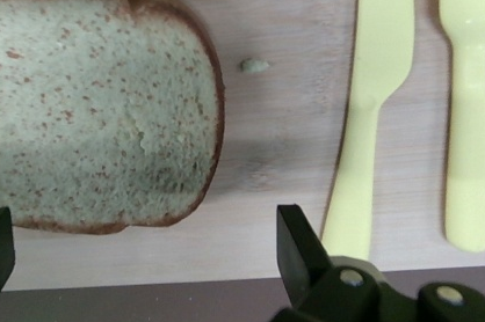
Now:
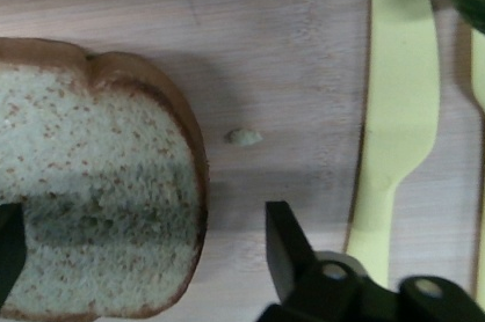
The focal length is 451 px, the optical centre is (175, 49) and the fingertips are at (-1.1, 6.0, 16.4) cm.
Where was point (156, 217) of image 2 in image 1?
[181, 129]
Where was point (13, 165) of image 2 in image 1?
[61, 83]
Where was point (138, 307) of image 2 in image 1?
[161, 215]
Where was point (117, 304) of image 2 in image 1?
[143, 213]
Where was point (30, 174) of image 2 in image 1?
[76, 91]
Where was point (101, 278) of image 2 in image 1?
[130, 188]
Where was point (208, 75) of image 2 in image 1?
[225, 11]
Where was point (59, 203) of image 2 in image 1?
[98, 118]
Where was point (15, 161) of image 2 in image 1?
[63, 80]
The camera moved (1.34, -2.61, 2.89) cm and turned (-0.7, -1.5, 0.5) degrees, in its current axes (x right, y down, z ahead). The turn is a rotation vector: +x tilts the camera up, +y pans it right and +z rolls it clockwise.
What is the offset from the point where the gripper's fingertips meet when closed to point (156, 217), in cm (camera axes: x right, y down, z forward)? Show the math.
Match in image 1: (181, 129)
Lens distortion: small
Without the rotation = (181, 129) rotated by (0.7, 1.5, -0.5) degrees = (193, 123)
Shift in y = 123 − 217 = -94 px
Pixels from centre = 123 − 49 = 74 px
Depth = (focal length × move down − pixels from centre × move ahead) ÷ shift = (451 × (-2.61) − 74 × 2.89) ÷ (-94) = (-1177.11 − 213.86) ÷ (-94) = -1390.97 ÷ (-94) = 14.8 cm
Right of the camera = (x − centre x) × depth ÷ focal length = (156 − 175) × 14.8 ÷ 451 = -0.6 cm
Down from the camera = (y − centre y) × depth ÷ focal length = (217 − 49) × 14.8 ÷ 451 = 5.5 cm
From the fingertips = (right, down, depth) − fingertips = (-0.6, 5.5, 14.8) − (-1.1, 6.0, 16.4) = (0.5, -0.5, -1.6) cm
Between the fingers? yes
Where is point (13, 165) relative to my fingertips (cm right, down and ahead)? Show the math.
Match in image 1: (61, 83)
Lens distortion: small
Without the rotation = (61, 83) rotated by (0.7, 1.5, -0.5) degrees = (74, 78)
Shift in y = 78 − 165 = -87 px
Pixels from centre = 78 − 49 = 29 px
Depth = (focal length × move down − pixels from centre × move ahead) ÷ shift = (451 × (-2.61) − 29 × 2.89) ÷ (-87) = (-1177.11 − 83.81) ÷ (-87) = -1260.92 ÷ (-87) = 14.5 cm
Right of the camera = (x − centre x) × depth ÷ focal length = (13 − 175) × 14.5 ÷ 451 = -5.2 cm
Down from the camera = (y − centre y) × depth ÷ focal length = (165 − 49) × 14.5 ÷ 451 = 3.7 cm
From the fingertips = (right, down, depth) − fingertips = (-5.2, 3.7, 14.5) − (-1.1, 6.0, 16.4) = (-4.1, -2.3, -1.9) cm
Between the fingers? no
